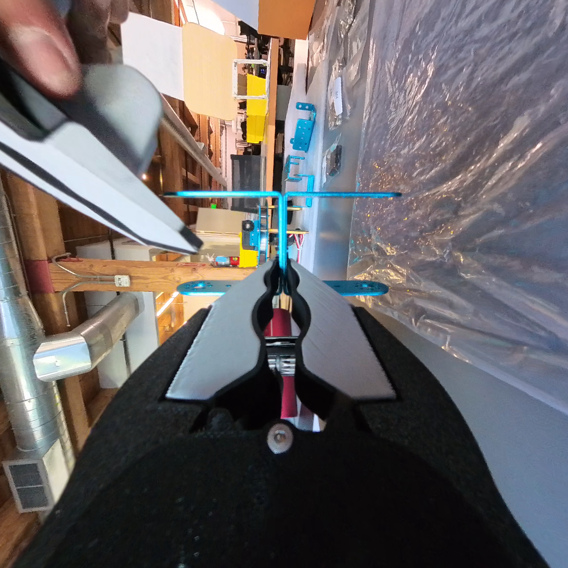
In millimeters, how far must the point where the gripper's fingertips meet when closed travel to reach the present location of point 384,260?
72

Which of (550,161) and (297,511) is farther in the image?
(550,161)

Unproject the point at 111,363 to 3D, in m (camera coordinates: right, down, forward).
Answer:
(-3.133, 1.436, 4.325)

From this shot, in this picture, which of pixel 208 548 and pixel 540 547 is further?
pixel 540 547

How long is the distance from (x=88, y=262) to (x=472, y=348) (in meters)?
3.120

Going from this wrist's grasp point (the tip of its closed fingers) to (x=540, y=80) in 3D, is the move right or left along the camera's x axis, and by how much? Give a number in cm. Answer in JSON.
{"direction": "right", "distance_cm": 8.6}

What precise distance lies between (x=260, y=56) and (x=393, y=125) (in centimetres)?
541.2

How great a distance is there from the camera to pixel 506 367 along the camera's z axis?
0.088 m

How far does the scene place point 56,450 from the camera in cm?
248.8

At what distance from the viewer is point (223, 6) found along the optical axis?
37.3cm

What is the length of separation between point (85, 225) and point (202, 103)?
4.032 m

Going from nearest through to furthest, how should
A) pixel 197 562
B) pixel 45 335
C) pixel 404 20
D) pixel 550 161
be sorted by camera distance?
pixel 197 562 < pixel 550 161 < pixel 404 20 < pixel 45 335

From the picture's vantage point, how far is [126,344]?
4.282m

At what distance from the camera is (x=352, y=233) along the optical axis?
0.219 metres

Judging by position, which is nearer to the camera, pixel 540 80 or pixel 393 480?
pixel 393 480

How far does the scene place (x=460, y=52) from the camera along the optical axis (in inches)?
4.34

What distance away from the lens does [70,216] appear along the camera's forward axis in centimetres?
355.7

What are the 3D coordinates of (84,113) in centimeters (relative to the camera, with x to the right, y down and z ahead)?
(-7.7, -6.6, 9.2)

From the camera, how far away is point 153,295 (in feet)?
13.612

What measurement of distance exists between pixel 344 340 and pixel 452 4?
0.555 feet

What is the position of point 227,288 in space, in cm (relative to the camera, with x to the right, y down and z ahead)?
(-3.4, 0.3, 14.1)

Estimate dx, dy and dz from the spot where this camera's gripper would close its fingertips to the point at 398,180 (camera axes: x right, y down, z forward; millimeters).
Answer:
(74, -52, 1)

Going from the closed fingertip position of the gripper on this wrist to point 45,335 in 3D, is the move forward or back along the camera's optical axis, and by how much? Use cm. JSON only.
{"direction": "forward", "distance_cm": 238.5}

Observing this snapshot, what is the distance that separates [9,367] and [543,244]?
3.329m

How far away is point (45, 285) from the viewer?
7.846 feet

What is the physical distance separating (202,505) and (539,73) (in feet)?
0.503

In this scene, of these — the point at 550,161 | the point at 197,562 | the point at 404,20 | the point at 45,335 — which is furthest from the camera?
the point at 45,335
